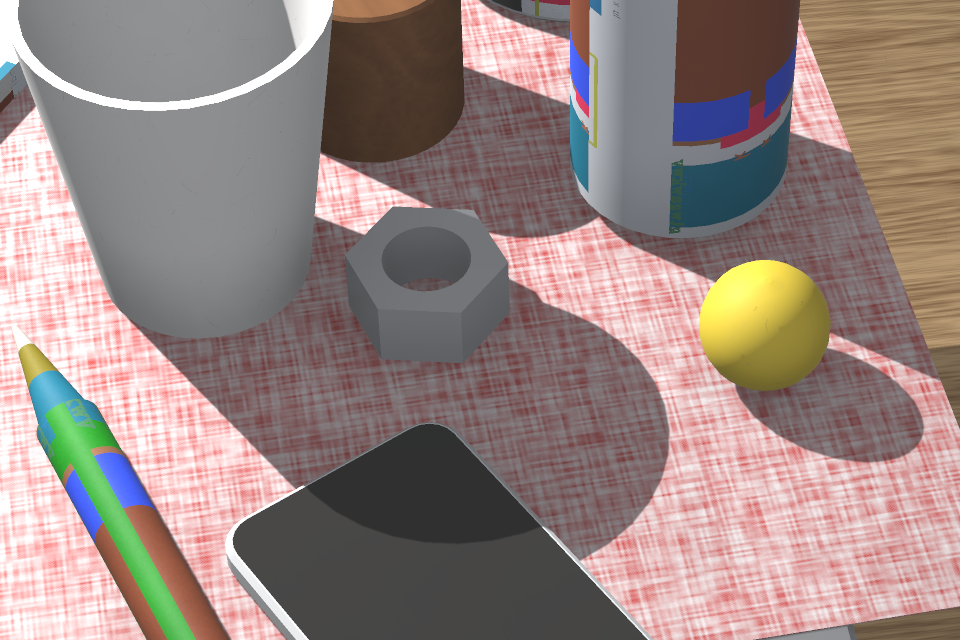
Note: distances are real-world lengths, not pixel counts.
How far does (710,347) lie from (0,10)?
0.26m

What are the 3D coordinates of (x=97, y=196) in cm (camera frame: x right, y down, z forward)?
(-9.9, -3.2, 72.7)

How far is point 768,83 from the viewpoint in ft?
2.46

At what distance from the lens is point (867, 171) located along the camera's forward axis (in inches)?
72.06

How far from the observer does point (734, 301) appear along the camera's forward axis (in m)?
0.73

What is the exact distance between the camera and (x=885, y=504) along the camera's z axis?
723 mm

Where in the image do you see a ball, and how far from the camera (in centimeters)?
[764, 325], 72.5 centimeters

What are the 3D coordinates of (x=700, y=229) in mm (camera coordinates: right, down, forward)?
(61, -25, 779)

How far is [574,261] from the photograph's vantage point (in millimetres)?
784

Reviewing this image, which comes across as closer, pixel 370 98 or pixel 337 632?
pixel 337 632

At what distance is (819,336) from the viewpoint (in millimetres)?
732

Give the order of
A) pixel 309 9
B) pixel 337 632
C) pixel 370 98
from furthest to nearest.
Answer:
pixel 370 98, pixel 309 9, pixel 337 632

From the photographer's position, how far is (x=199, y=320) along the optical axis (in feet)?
2.50

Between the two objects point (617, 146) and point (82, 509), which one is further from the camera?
point (617, 146)

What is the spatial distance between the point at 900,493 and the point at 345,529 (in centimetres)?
14.4

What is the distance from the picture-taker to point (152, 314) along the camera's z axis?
76.3 centimetres

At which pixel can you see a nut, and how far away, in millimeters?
(421,256), 774 millimeters

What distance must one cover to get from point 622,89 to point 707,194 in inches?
1.67

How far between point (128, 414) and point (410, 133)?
0.12 m
